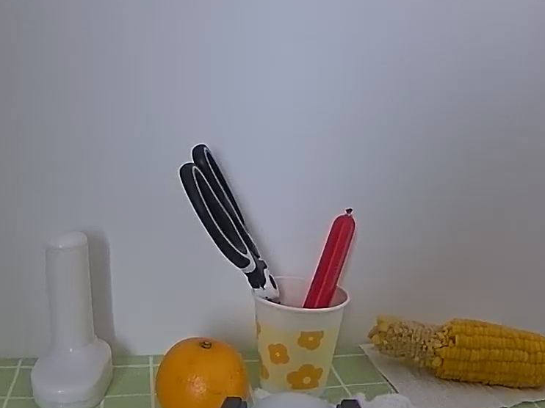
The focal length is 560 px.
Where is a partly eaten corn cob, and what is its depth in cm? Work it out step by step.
Pixel: (477, 351)
Opposite edges: (462, 383), (469, 319)
Size in pixels = sqrt((469 - 462)^2 + (383 - 319)^2) = 64 px
True size ≈ 5.9 cm
Depth = focal length * true size / size in pixels = 560 * 5.9 / 64 = 51.6 cm
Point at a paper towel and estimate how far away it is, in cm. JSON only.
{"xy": [477, 396], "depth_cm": 48.7}
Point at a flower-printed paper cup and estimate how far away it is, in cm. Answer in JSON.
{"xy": [299, 337], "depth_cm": 45.1}
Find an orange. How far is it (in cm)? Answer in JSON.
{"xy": [201, 380], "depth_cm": 38.9}
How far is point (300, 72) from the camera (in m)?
0.45
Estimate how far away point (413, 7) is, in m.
0.46
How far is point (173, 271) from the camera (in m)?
0.48
